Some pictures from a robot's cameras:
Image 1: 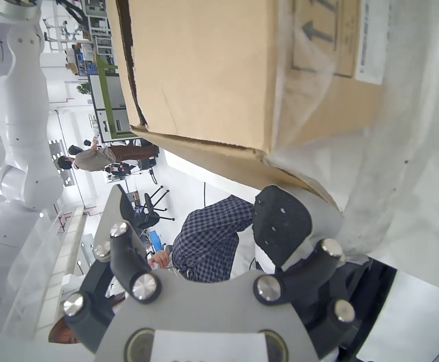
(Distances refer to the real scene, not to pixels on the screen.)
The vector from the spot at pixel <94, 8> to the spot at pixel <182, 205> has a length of 4.26 m.
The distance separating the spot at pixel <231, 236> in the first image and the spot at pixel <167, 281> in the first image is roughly 0.76 m.
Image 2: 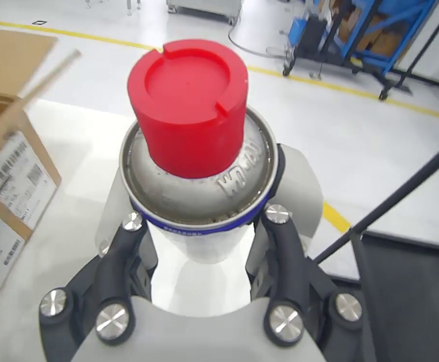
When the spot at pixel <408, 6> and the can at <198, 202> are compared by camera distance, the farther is the spot at pixel <408, 6>.
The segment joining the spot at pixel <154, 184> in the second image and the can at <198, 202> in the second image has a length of 0.02 m.
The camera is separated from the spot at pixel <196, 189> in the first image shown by 2.10 m.
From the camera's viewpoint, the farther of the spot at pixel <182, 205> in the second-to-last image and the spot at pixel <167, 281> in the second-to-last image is the spot at pixel <182, 205> in the second-to-last image.
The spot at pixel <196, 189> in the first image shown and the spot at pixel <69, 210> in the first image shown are 5.69 m apart.
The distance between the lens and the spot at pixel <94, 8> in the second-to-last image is 2.93 m.
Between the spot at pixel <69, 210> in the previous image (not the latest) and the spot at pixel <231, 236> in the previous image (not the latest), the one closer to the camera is the spot at pixel <231, 236> in the previous image (not the latest).
